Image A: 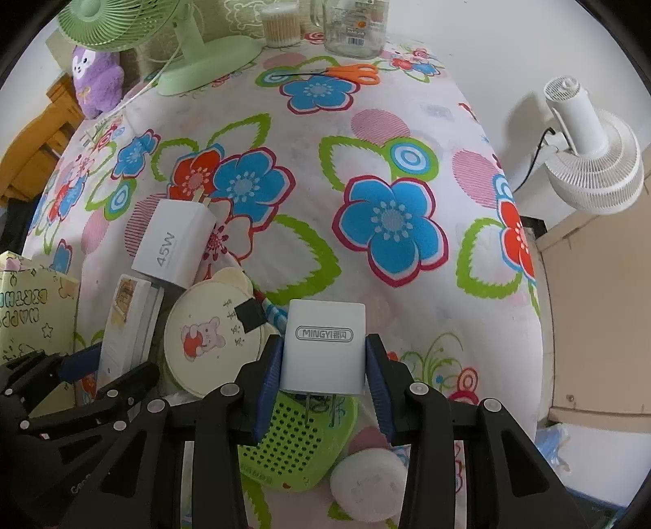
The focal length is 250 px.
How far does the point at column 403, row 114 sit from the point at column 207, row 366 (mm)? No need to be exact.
About 265mm
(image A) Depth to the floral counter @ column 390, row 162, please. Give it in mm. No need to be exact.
About 179mm
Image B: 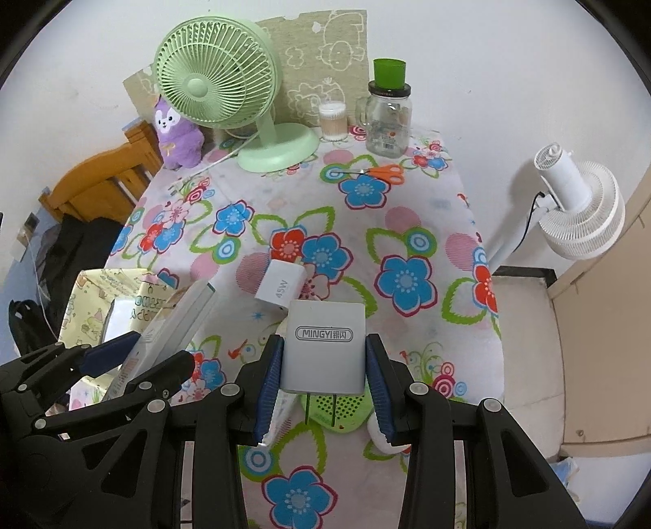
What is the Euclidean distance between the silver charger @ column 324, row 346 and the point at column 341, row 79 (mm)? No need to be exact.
About 533mm
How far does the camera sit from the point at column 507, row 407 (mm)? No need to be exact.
About 751mm
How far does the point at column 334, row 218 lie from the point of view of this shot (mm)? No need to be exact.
About 361mm
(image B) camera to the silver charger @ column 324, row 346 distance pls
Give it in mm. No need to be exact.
About 113mm
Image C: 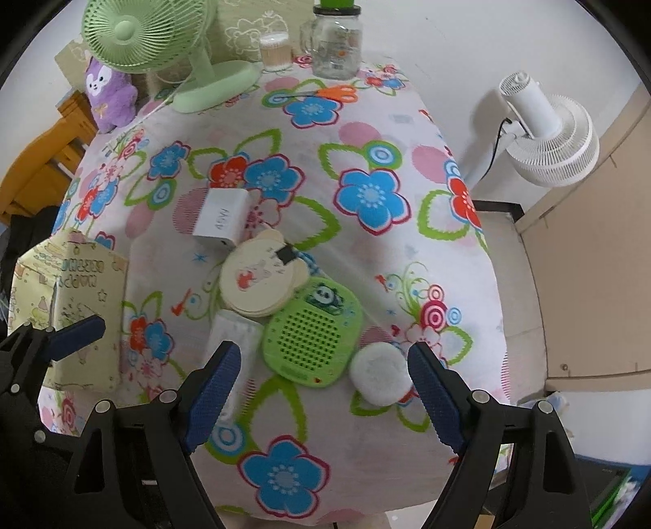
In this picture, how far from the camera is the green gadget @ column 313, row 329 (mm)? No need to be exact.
About 205mm
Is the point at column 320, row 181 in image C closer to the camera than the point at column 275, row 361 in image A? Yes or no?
No
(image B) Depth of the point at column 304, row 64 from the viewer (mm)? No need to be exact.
About 371mm
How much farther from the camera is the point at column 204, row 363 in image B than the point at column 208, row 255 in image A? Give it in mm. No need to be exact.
115mm
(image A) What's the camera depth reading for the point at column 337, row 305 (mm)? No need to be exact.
About 121mm
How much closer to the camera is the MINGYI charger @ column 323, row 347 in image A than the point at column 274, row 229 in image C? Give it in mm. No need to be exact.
119mm
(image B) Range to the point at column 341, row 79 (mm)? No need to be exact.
About 401mm
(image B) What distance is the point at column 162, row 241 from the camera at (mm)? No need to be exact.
About 392mm
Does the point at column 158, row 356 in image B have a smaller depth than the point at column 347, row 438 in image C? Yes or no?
Yes
